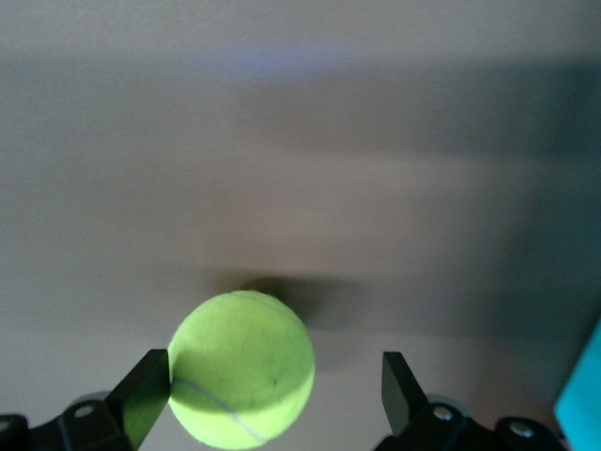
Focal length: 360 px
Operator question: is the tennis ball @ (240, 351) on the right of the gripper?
nope
